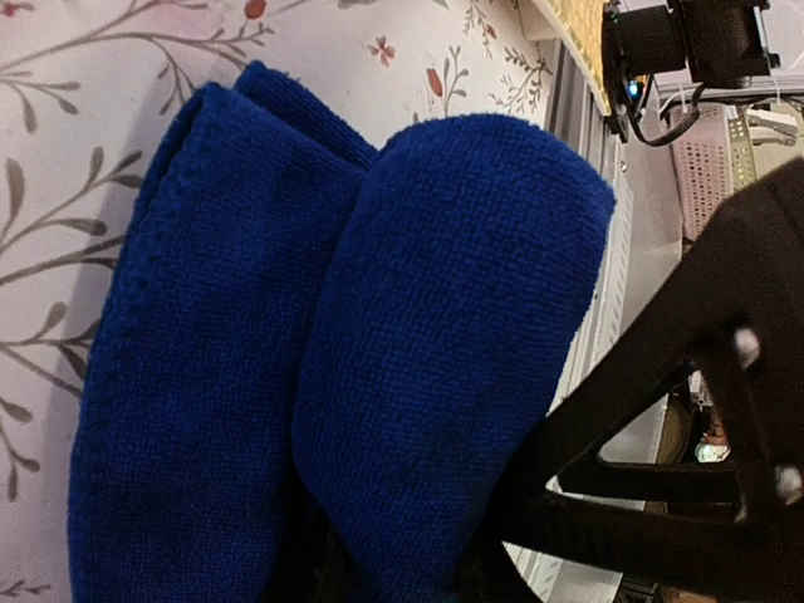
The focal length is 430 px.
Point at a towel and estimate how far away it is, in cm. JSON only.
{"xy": [461, 275], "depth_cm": 6.3}
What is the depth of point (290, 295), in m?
0.083
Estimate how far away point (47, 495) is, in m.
0.057
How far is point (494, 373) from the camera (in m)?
0.066
